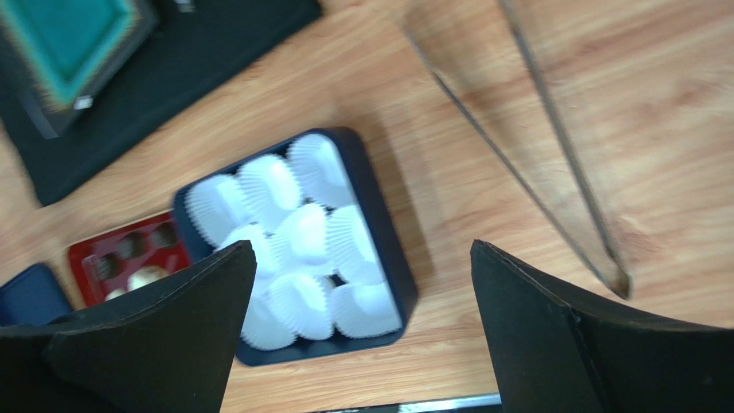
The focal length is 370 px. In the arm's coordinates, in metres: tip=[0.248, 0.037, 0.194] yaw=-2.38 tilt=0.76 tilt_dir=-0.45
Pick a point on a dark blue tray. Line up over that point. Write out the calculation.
Dark blue tray: at (307, 349)
Spot straight below the gripper: (431, 188)
Error right in the image: about -0.112 m
Error up in the image: about -0.155 m
Image right, in the arm's axes = (cos(yaw), sin(yaw)) = (cos(-2.38), sin(-2.38)) = (-0.724, -0.690)
Image up, in the arm's axes = (-sin(yaw), cos(yaw)) = (0.690, -0.724)
Move = error right * image right + error up * image up = -0.112 * (-0.724, -0.690) + (-0.155) * (0.690, -0.724) = (-0.026, 0.190) m
Goal = tip + move = (0.248, 0.037) + (-0.026, 0.190) = (0.222, 0.227) m
Distance to move = sqrt((-0.026)^2 + 0.190^2) = 0.192 m
Lined up before moving (within 0.02 m)? 0.192 >= 0.02, so no
